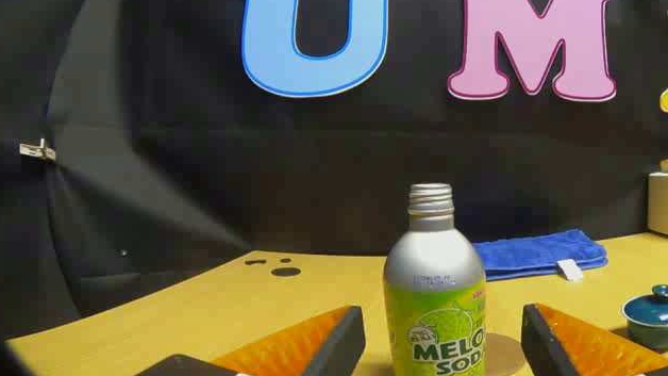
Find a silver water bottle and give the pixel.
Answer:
(434,307)

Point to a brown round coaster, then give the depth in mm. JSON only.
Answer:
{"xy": [505, 357], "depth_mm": 244}

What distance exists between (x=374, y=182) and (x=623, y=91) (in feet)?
1.830

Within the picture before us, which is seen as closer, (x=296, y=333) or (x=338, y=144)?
(x=296, y=333)

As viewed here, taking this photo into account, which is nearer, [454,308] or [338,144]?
[454,308]

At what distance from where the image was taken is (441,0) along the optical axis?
51.1cm

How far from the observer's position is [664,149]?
483mm

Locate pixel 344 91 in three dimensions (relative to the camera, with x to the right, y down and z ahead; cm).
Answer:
(1.2, -19.1, 57.8)

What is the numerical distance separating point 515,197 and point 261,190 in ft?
1.614

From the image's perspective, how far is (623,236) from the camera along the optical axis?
1.813 feet

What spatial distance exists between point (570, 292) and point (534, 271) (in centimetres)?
9.9

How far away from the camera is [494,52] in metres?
0.512

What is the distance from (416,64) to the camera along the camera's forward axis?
545 mm

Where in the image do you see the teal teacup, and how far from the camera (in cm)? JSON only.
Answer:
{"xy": [662, 315], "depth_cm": 16.3}

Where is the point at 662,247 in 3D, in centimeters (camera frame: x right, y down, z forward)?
(61.5, 16.3, 42.5)

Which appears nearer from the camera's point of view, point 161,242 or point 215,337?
point 215,337

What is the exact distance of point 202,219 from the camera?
69.2cm

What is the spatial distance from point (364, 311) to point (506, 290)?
0.205 metres

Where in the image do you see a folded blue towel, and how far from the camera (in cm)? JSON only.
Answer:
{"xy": [539, 254], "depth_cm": 50.2}

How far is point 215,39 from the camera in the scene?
0.599 metres

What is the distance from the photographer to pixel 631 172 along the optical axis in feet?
1.699
